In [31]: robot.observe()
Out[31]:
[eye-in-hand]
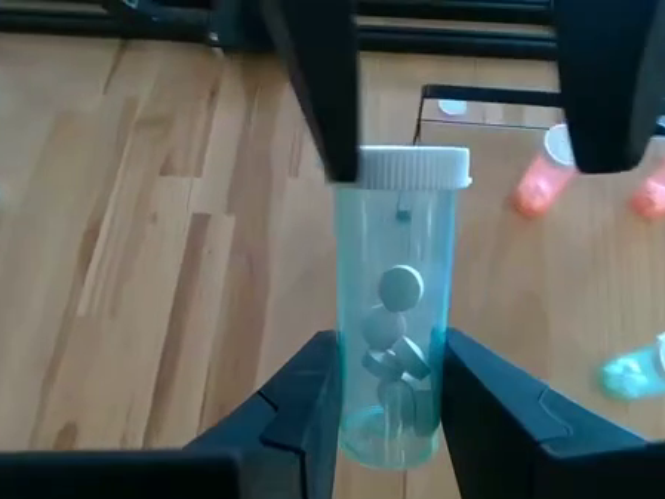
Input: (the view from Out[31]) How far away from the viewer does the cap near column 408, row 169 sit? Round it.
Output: 9cm.
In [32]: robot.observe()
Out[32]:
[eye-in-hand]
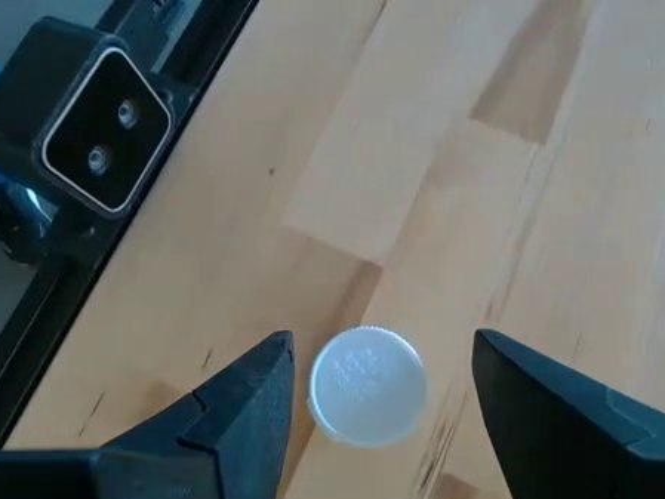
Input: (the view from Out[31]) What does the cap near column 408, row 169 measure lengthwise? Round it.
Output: 2cm.
